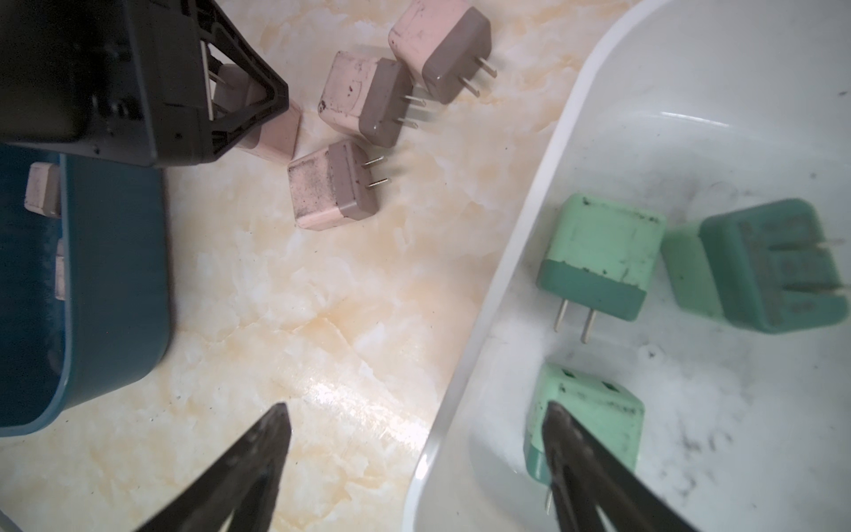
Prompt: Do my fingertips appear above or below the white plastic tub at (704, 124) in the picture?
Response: below

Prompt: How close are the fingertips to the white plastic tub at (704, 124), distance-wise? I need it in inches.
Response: approx. 7.5 in

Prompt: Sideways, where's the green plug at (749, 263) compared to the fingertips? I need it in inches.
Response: right by 4.5 in

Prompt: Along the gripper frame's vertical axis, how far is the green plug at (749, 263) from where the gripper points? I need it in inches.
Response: up by 1.6 in

